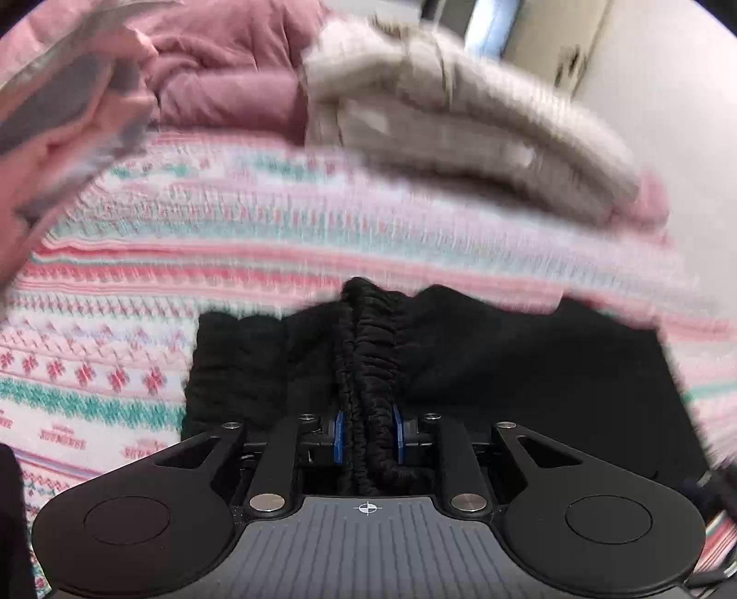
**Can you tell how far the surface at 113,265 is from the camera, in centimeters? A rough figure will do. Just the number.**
23

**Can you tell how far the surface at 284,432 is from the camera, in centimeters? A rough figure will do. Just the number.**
9

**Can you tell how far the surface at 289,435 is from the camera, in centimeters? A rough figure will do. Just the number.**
9

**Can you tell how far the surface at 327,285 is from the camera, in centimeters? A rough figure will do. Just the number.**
27

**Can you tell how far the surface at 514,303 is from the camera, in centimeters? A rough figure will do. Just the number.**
32

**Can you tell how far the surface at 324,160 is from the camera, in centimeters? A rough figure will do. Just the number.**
41

